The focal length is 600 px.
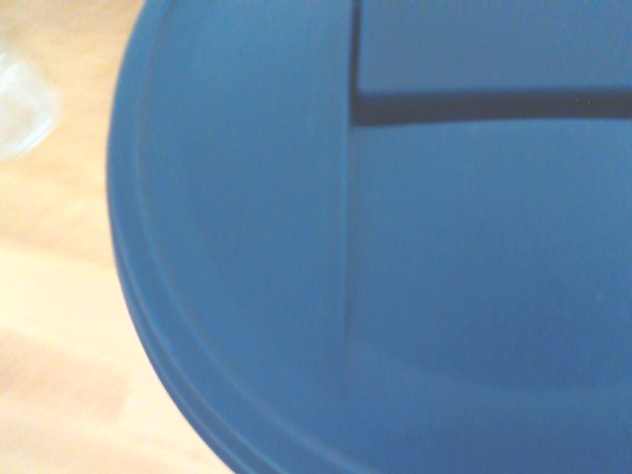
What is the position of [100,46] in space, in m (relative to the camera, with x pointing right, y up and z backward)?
(-0.160, 0.142, -0.448)

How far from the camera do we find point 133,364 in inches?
16.21

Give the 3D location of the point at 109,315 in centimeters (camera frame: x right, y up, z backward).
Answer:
(-14.3, -5.3, -41.6)

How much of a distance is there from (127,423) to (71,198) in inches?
6.35

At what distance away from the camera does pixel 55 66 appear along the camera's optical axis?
44.5 cm

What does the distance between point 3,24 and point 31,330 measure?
0.229 meters

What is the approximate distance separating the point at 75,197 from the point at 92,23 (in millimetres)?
133

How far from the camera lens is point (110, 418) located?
0.405 meters

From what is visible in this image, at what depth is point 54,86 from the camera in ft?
1.451

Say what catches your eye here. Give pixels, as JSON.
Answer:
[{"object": "blue lid", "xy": [394, 247]}]

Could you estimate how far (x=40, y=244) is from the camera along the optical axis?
0.424 m

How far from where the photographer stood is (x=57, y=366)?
410 millimetres

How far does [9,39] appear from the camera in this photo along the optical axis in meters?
0.448

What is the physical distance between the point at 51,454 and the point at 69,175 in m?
0.192

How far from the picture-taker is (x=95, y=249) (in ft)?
1.390
